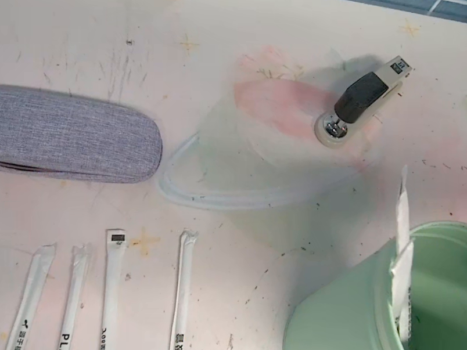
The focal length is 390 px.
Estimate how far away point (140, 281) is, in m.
0.307
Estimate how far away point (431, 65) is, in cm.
53.5
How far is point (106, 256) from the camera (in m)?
0.308
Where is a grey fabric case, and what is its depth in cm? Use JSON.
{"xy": [5, 127], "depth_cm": 29.3}
